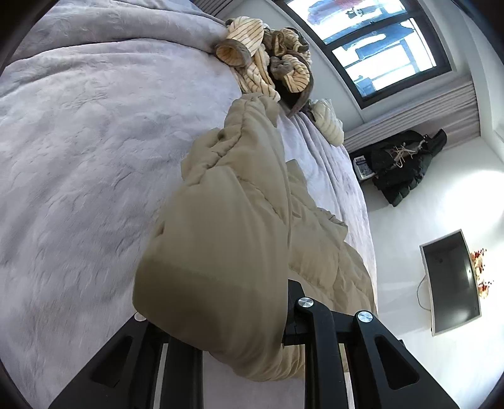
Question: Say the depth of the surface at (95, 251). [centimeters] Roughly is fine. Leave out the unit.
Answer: 14

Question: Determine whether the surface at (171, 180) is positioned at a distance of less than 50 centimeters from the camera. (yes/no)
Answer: yes

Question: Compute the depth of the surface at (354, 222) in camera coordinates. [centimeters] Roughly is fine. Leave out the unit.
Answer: 80

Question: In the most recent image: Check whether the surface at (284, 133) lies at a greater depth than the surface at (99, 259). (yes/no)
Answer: yes

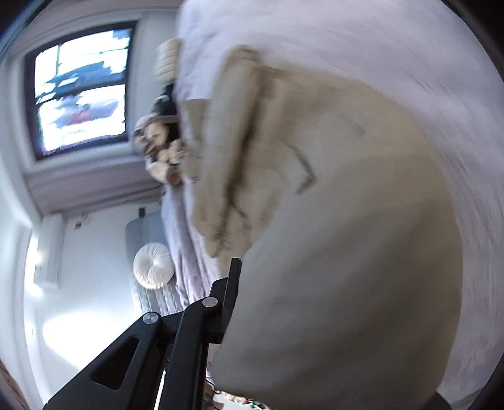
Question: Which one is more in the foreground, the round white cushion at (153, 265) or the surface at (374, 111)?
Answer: surface at (374, 111)

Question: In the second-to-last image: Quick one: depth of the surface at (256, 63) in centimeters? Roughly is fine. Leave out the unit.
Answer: 51

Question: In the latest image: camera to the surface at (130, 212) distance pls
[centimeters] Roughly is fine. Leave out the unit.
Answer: 204

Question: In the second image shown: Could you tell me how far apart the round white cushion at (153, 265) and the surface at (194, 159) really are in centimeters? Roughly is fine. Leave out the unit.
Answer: 117

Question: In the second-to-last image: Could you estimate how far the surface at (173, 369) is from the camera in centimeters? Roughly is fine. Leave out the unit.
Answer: 4

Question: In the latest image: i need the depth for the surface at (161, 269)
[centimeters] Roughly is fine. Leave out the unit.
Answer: 133

